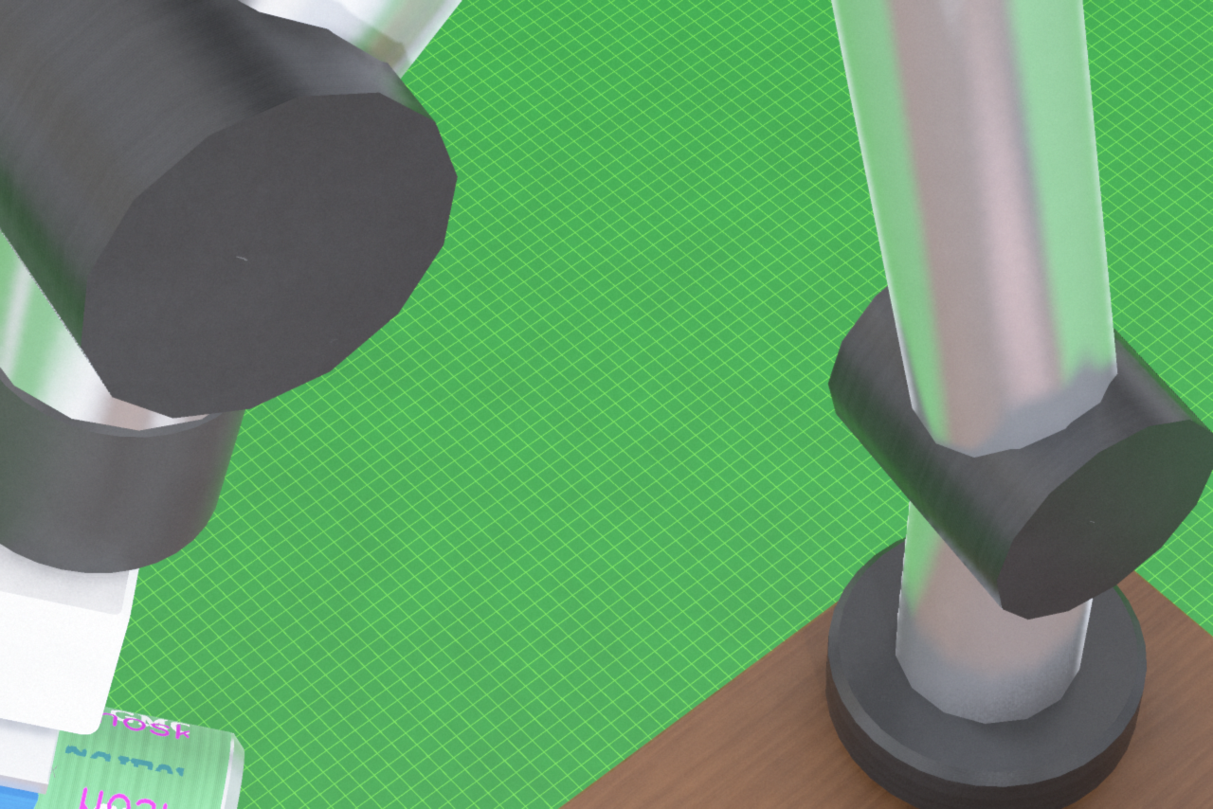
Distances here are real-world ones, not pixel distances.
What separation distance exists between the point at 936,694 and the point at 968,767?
0.102 feet

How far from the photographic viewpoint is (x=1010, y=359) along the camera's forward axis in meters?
1.032

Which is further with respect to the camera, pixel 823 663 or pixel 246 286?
pixel 823 663

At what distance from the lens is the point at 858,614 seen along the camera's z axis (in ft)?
4.118

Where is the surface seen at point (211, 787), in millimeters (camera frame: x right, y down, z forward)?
(-115, 112, 929)

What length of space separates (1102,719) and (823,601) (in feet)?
3.259

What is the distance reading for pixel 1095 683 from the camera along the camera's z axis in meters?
1.234

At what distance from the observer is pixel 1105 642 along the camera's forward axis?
1245 millimetres

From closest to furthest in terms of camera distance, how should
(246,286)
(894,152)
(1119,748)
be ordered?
(246,286), (894,152), (1119,748)

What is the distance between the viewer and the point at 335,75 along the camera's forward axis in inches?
27.21

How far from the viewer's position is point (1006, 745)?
1.217 meters

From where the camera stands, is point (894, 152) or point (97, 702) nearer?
point (97, 702)

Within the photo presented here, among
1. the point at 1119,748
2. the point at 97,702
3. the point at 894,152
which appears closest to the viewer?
the point at 97,702

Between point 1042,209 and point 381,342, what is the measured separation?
1.428 meters

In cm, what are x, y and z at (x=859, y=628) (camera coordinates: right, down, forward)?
(9.9, 8.8, 125.1)

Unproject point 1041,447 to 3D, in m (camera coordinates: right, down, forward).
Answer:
(0.147, 0.015, 1.076)

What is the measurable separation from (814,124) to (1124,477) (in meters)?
1.427

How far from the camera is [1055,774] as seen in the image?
121.2 centimetres

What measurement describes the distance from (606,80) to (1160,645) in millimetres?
1313

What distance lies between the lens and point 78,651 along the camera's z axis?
815 millimetres

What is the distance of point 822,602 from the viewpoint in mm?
2215

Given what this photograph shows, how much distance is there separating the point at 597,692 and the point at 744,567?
0.146 metres

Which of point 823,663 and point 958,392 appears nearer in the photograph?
point 958,392
